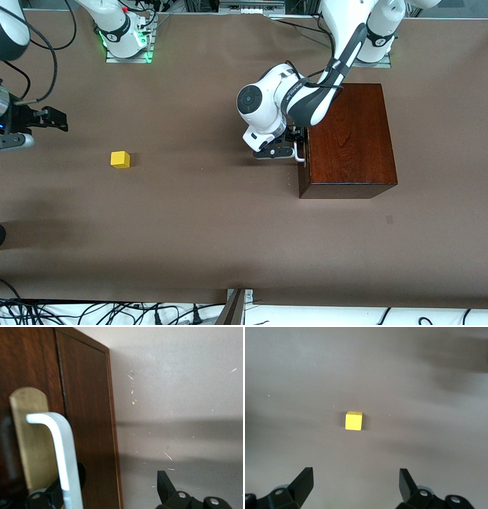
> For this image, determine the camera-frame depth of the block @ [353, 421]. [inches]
17.9 inches
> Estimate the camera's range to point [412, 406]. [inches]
19.2 inches
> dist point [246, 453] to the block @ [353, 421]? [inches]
17.4 inches
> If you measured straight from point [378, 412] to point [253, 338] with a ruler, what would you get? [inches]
17.7 inches
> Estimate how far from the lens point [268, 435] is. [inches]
20.8 inches
